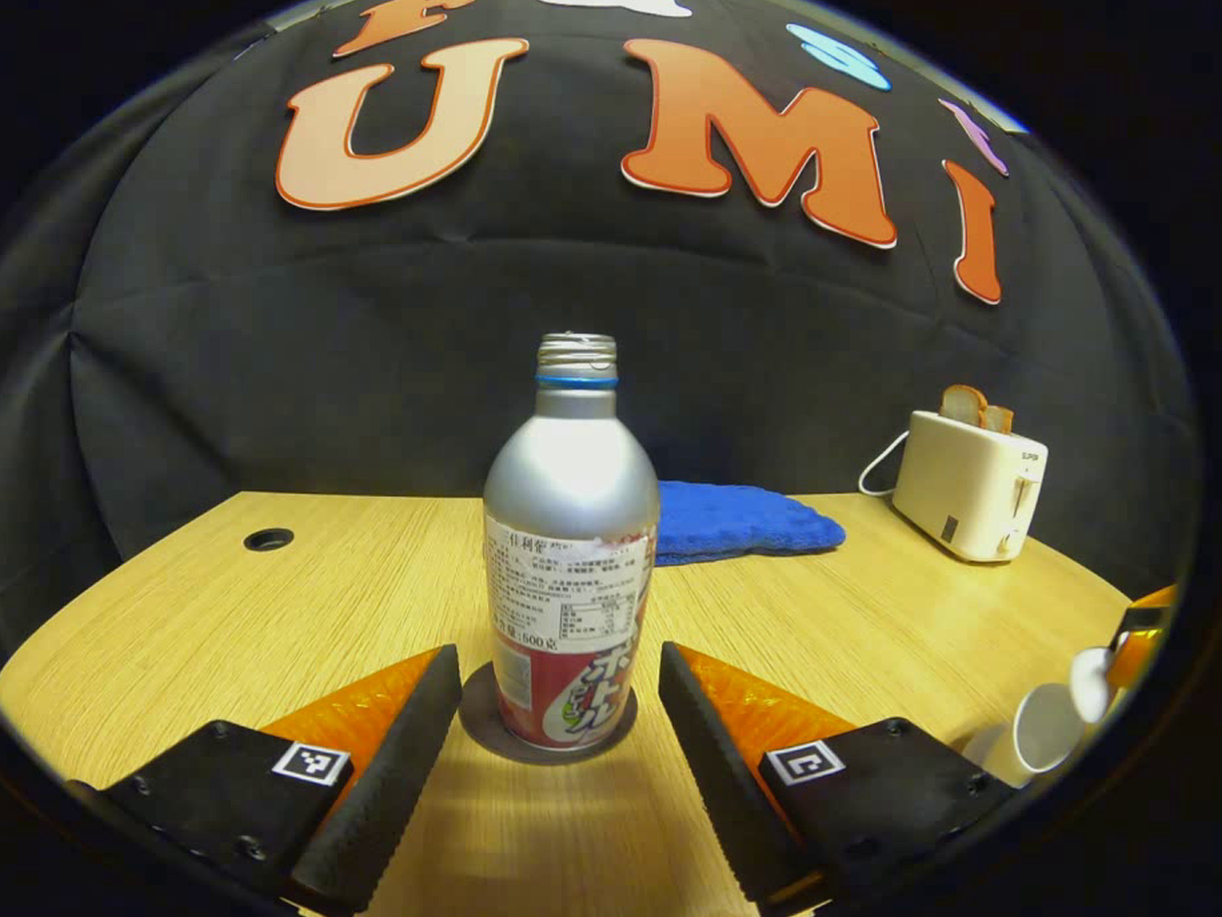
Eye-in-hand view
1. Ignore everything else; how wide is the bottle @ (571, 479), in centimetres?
5.1 centimetres
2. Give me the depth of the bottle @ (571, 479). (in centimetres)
11.3 centimetres
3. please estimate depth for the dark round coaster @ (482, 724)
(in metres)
0.164 metres
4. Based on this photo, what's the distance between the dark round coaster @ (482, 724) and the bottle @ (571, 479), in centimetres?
14.2 centimetres
